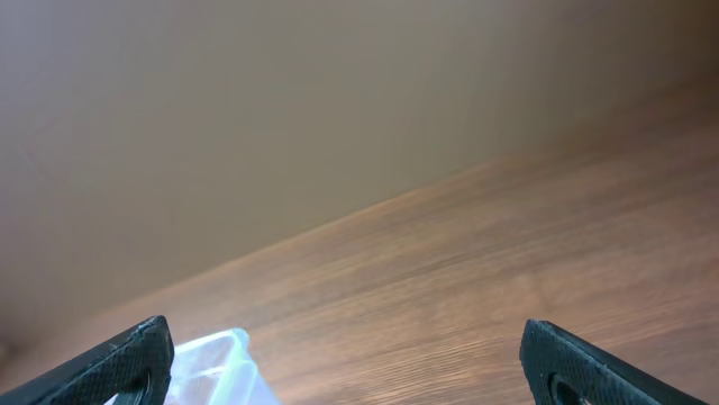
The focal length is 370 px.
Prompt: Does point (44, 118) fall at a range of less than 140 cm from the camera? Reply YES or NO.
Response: YES

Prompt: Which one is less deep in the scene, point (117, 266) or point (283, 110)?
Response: point (283, 110)

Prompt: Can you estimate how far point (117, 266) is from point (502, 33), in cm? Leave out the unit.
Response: 82.5

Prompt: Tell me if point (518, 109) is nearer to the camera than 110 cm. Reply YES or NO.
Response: YES

